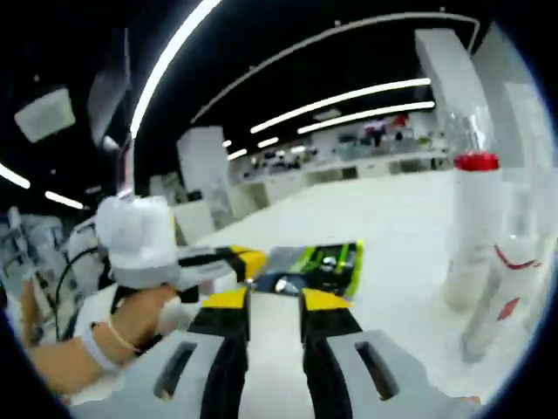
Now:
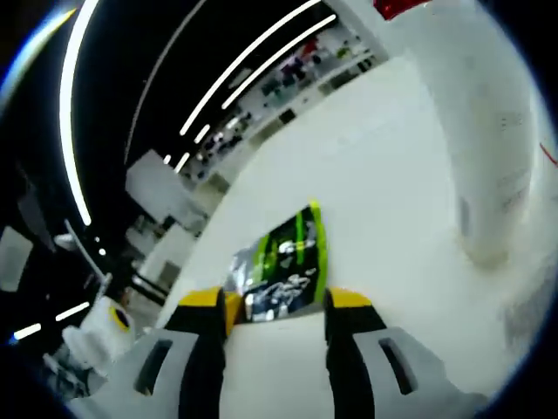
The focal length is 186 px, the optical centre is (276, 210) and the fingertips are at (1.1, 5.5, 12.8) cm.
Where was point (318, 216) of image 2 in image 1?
[360, 250]
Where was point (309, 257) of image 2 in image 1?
[346, 273]
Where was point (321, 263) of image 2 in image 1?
[353, 279]
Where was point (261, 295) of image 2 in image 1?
[294, 281]
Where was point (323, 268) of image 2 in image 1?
[353, 283]
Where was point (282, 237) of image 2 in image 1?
[328, 253]
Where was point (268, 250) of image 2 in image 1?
[314, 257]
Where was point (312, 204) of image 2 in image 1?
[358, 242]
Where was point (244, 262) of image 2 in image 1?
[286, 255]
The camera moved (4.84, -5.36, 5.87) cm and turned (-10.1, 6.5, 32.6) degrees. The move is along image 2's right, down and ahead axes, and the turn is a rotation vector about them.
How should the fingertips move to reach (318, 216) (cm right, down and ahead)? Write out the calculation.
In image 1: (360, 250)
Lens distortion: small
With the camera's turn undone = (360, 250) rotated by (10.1, -6.5, -32.6) degrees = (336, 174)
Shift in y = 174 − 216 = -42 px
Pixels from centre = 174 − 210 = -36 px
Depth = (focal length × move down − pixels from centre × move ahead) / shift = (186 × (-5.36) − (-36) × 5.87) / (-42) = (-996.96 − (-211.32)) / (-42) = -785.64 / (-42) = 18.7 cm
Right of the camera = (x − centre x) × depth / focal length = (318 − 276) × 18.7 / 186 = 4.2 cm
Down from the camera = (y − centre y) × depth / focal length = (216 − 210) × 18.7 / 186 = 0.6 cm
From the fingertips = (right, down, depth) − fingertips = (4.2, 0.6, 18.7) − (1.1, 5.5, 12.8) = (3.1, -4.9, 5.9) cm
Would the fingertips close on that exact spot? no
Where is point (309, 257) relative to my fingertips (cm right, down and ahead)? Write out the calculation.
In image 1: (346, 273)
Lens distortion: small
With the camera's turn undone = (346, 273) rotated by (10.1, -6.5, -32.6) degrees = (335, 200)
Shift in y = 200 − 257 = -57 px
Pixels from centre = 200 − 210 = -10 px
Depth = (focal length × move down − pixels from centre × move ahead) / shift = (186 × (-5.36) − (-10) × 5.87) / (-57) = (-996.96 − (-58.7)) / (-57) = -938.26 / (-57) = 16.5 cm
Right of the camera = (x − centre x) × depth / focal length = (309 − 276) × 16.5 / 186 = 2.9 cm
Down from the camera = (y − centre y) × depth / focal length = (257 − 210) × 16.5 / 186 = 4.2 cm
From the fingertips = (right, down, depth) − fingertips = (2.9, 4.2, 16.5) − (1.1, 5.5, 12.8) = (1.8, -1.3, 3.7) cm
Would the fingertips close on that exact spot? no
